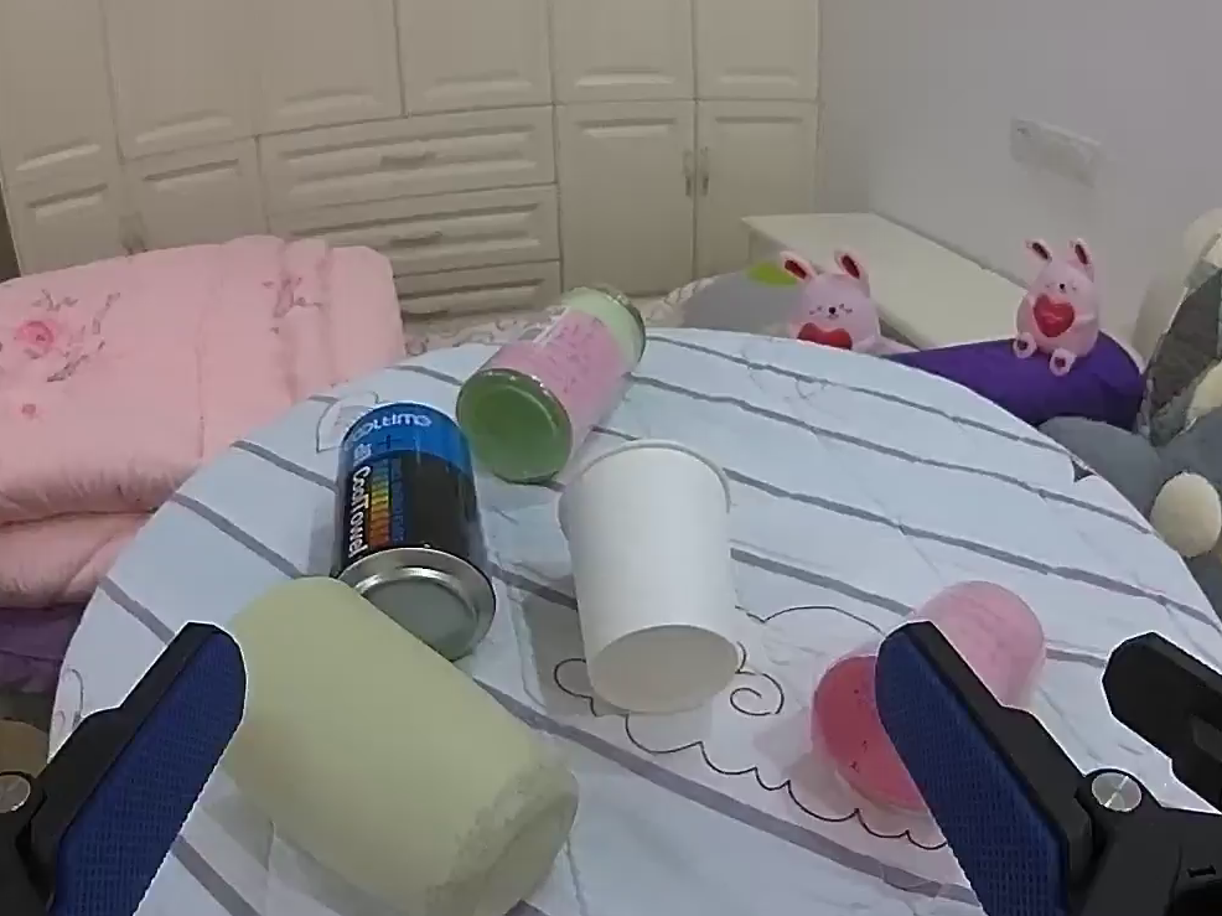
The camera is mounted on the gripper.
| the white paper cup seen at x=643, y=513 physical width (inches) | 2.3 |
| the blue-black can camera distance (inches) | 11.2 |
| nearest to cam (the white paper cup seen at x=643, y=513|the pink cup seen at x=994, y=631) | pink cup |
